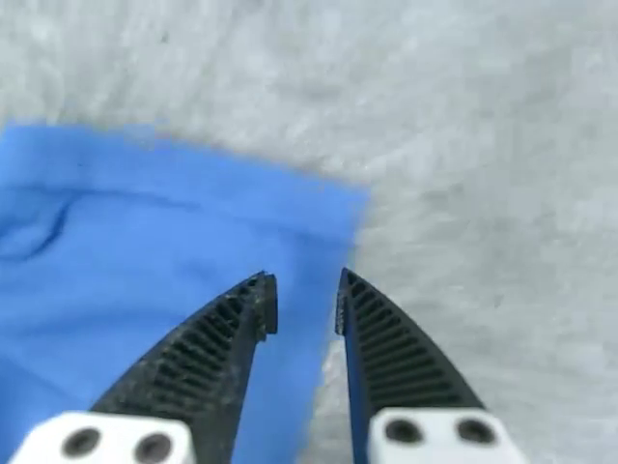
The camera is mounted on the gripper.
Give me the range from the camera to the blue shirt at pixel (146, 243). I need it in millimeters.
142 millimeters.
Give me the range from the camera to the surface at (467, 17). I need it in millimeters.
150 millimeters.
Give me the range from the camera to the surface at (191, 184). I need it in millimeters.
140 millimeters.
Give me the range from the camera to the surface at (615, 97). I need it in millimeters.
164 millimeters.
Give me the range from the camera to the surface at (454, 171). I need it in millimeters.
156 millimeters.
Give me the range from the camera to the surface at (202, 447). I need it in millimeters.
79 millimeters.
